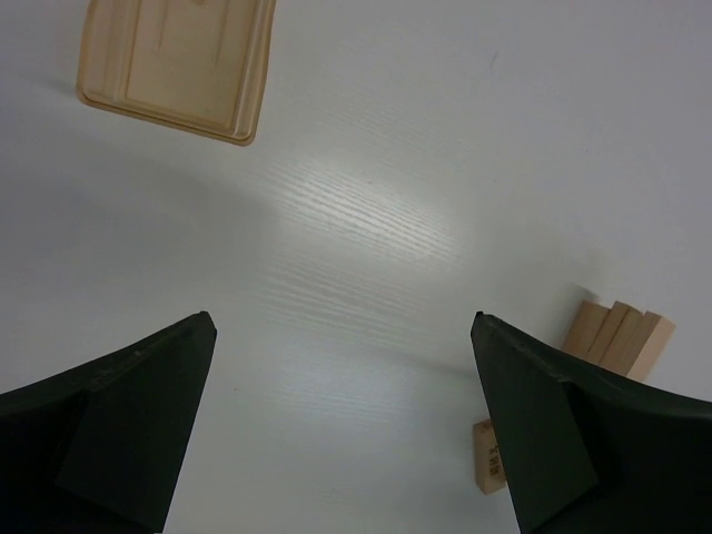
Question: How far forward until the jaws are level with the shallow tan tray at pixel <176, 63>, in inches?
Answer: 6.9 in

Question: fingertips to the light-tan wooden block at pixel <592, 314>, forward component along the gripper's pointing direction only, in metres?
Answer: 0.147 m

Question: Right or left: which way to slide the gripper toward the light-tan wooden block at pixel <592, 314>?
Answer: Right

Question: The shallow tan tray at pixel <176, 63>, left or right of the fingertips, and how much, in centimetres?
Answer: 10.1 cm to the left

